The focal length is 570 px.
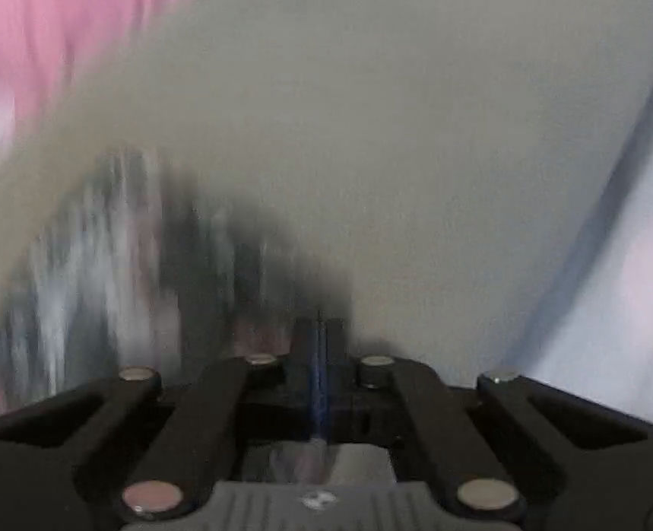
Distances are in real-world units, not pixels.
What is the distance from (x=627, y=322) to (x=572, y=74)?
11.0 cm

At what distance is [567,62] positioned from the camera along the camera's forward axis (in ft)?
0.738

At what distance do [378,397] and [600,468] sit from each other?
0.043 m

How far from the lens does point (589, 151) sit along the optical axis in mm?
213

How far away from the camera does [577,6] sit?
9.39 inches

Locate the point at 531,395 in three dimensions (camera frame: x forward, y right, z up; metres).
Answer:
(0.084, 0.032, -0.021)

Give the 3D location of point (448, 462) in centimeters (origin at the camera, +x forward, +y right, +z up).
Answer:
(6.6, 1.5, -2.5)

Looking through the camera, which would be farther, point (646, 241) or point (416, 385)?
point (646, 241)

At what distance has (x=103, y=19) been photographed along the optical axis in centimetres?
43.5

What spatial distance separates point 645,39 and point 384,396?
237mm

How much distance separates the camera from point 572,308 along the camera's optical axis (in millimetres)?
222

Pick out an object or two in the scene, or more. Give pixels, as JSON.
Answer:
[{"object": "floral jeans", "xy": [134, 261]}, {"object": "beige pillow", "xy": [370, 80]}]

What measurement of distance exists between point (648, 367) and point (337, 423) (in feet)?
0.521

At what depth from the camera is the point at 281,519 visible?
5.6 cm

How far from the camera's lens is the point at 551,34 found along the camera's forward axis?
233 mm

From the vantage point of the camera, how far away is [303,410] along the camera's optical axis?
0.093m

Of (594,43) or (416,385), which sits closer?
(416,385)
